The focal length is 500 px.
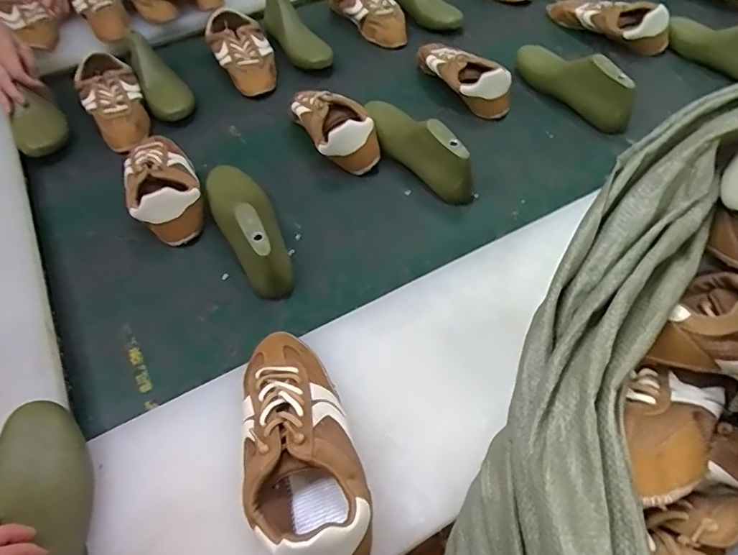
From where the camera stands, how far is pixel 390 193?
2.560 ft

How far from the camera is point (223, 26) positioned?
39.71 inches

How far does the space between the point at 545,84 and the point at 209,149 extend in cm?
59.4

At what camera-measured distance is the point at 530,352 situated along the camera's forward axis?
0.377 meters

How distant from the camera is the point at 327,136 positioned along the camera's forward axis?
0.780 metres

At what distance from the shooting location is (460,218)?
2.427 ft

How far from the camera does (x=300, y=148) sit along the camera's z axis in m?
0.840

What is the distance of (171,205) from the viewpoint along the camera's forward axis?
0.693 meters

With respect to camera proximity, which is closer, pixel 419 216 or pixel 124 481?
pixel 124 481

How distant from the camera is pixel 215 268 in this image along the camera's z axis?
693 mm

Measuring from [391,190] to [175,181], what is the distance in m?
0.322

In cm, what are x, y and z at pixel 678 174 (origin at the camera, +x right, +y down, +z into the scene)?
(24.2, -8.1, 39.3)

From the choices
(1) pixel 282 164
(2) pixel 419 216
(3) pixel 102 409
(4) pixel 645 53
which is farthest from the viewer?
(4) pixel 645 53

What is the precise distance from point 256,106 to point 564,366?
2.655 ft

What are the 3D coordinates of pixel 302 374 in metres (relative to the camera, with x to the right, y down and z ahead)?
(-0.066, 0.095, 0.496)

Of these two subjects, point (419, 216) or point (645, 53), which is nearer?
point (419, 216)

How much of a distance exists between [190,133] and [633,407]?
80.5cm

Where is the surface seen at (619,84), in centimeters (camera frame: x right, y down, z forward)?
(40.1, -30.8, 80.3)

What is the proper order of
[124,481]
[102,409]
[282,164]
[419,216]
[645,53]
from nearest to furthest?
1. [124,481]
2. [102,409]
3. [419,216]
4. [282,164]
5. [645,53]

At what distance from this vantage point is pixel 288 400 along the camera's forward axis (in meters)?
0.470

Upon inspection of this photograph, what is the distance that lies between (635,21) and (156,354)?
1035 mm

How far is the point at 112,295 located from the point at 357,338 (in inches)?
13.49

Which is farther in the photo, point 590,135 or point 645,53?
point 645,53
